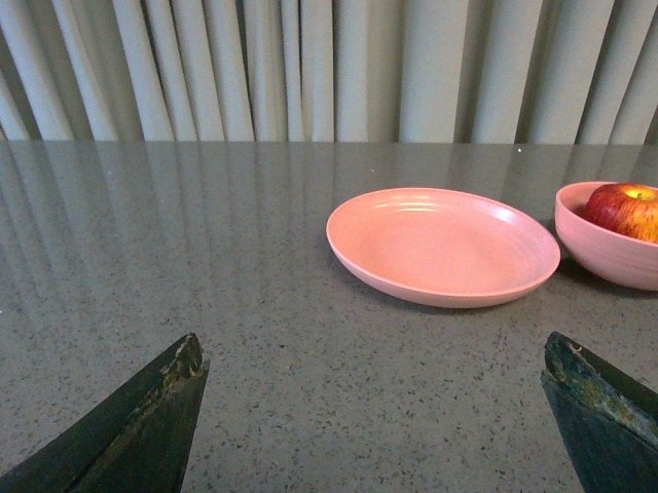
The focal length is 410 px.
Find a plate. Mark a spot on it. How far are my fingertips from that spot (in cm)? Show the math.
Where the fingertips would meet: pixel (365, 338), depth ~ 10.2 cm
Plate: pixel (441, 247), depth ~ 37.7 cm
Forward = object depth - fingertip depth = 37.7 - 10.2 = 27.5 cm
Right of the fingertips ~ 9.4 cm
Down from the fingertips ~ -2.6 cm
Total distance = sqrt(forward**2 + right**2 + down**2) = sqrt(27.5**2 + 9.4**2 + (-2.6)**2) = 29.2 cm
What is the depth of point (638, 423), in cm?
7.2
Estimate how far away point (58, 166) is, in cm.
59.3
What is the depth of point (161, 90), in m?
0.68
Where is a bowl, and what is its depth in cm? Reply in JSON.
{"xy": [606, 253], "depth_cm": 29.8}
